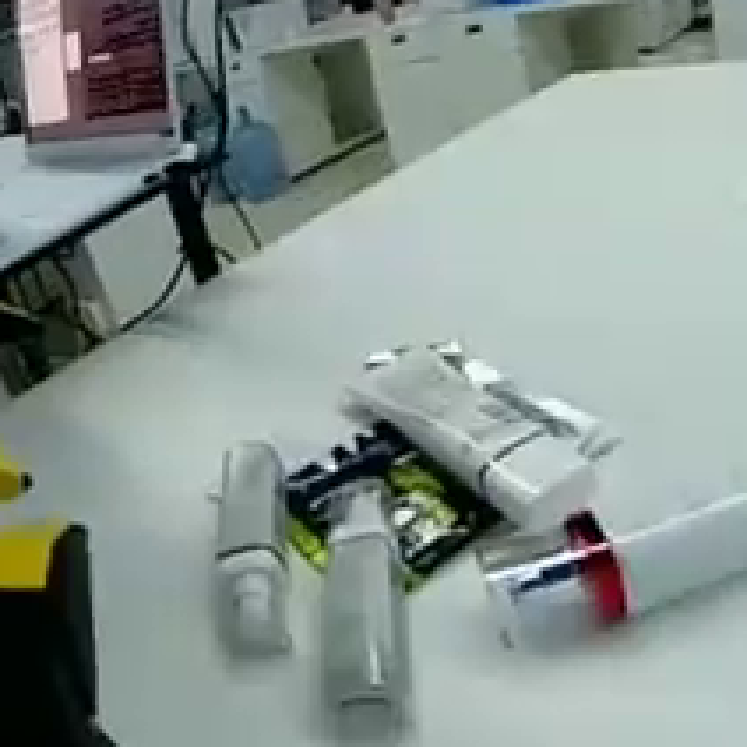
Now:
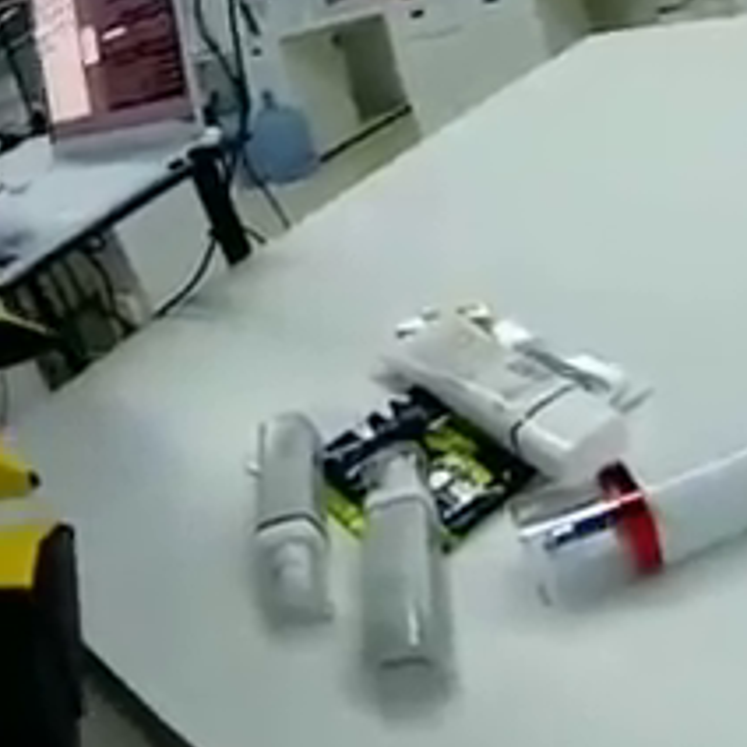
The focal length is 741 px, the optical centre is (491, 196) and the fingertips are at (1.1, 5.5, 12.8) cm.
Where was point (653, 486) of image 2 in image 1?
[621, 537]
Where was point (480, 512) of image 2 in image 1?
[443, 552]
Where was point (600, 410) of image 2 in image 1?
[569, 457]
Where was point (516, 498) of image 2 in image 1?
[480, 541]
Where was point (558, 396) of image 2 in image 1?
[528, 441]
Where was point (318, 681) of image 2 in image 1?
[276, 714]
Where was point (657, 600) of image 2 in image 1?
[622, 650]
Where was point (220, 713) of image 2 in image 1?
[173, 741]
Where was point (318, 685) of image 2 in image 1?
[276, 718]
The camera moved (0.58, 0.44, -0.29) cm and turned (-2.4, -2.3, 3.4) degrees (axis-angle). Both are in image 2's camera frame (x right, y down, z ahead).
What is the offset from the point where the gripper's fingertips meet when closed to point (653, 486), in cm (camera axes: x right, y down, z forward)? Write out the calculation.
Same point in image 1: (621, 537)
Lens distortion: too large to triangulate
Depth ≈ 24.6 cm
Right of the camera ≈ 5.8 cm
Down from the camera ≈ 10.4 cm
Offset = (right, down, depth) - fingertips = (5.8, 10.4, 24.6) - (1.1, 5.5, 12.8) = (4.7, 4.9, 11.8) cm
Between the fingers? no
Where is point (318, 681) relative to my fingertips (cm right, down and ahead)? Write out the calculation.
Same point in image 1: (276, 714)
Lens distortion: too large to triangulate
Depth ≈ 23.9 cm
Right of the camera ≈ -6.7 cm
Down from the camera ≈ 19.0 cm
Offset = (right, down, depth) - fingertips = (-6.7, 19.0, 23.9) - (1.1, 5.5, 12.8) = (-7.8, 13.5, 11.1) cm
Between the fingers? no
